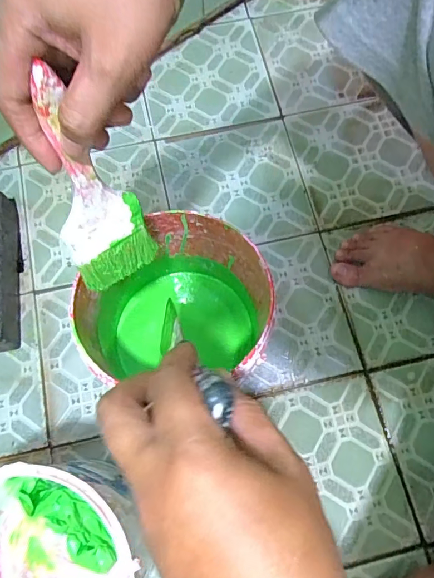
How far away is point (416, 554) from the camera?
48.9cm

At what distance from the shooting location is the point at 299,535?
15.0 cm

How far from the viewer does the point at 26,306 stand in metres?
0.582

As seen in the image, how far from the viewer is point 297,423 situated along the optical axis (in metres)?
0.530

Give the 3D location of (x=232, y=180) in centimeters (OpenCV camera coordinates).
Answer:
(2.3, -16.4, 64.0)

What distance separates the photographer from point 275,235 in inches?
24.05

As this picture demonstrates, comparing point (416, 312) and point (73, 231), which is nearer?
point (73, 231)

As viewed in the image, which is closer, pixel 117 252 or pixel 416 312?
pixel 117 252

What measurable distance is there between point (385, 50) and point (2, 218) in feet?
1.599

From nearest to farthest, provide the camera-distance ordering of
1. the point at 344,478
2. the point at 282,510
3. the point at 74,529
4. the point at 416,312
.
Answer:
the point at 282,510
the point at 74,529
the point at 344,478
the point at 416,312

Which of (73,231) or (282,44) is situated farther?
(282,44)

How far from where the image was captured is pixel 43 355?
1.833ft

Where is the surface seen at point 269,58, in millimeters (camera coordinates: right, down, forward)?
(88, -387, 711)

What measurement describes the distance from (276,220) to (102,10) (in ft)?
1.496

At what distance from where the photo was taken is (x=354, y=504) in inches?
19.83

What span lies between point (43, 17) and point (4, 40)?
25 mm

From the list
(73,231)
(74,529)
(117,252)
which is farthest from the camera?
(74,529)

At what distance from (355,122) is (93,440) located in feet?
1.993

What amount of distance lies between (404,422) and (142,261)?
0.396m

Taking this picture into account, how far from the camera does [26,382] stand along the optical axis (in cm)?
54.5

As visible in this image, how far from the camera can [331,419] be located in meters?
0.533

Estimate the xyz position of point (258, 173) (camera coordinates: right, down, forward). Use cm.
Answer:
(6.3, -17.6, 64.3)

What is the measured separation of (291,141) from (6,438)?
1.902 ft
